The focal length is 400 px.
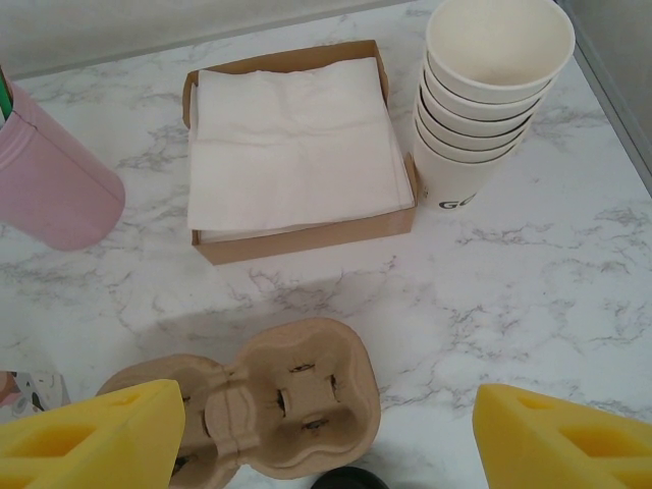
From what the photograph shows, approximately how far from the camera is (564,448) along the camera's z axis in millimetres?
62

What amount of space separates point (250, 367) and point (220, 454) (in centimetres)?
6.4

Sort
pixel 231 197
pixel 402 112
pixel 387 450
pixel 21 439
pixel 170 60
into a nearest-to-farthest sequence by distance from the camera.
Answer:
pixel 21 439 < pixel 387 450 < pixel 231 197 < pixel 402 112 < pixel 170 60

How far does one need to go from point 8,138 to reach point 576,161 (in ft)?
1.710

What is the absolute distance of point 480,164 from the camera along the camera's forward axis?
1.021ft

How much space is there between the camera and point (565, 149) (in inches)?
16.93

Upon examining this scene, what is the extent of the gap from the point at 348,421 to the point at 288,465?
0.192 feet

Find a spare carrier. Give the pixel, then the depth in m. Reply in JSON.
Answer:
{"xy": [295, 397], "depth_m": 0.328}

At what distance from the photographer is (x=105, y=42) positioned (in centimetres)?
53.4

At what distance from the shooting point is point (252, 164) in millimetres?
396

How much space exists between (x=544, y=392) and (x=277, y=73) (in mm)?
412

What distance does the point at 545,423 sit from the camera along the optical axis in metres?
0.070

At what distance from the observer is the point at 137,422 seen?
0.241 ft

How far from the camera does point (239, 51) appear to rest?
0.518 metres

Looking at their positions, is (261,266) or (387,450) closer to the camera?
(387,450)

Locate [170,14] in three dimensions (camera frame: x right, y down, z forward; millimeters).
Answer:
(-200, -300, 513)

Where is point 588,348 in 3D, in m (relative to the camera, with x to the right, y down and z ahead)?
(0.234, 0.091, 0.356)
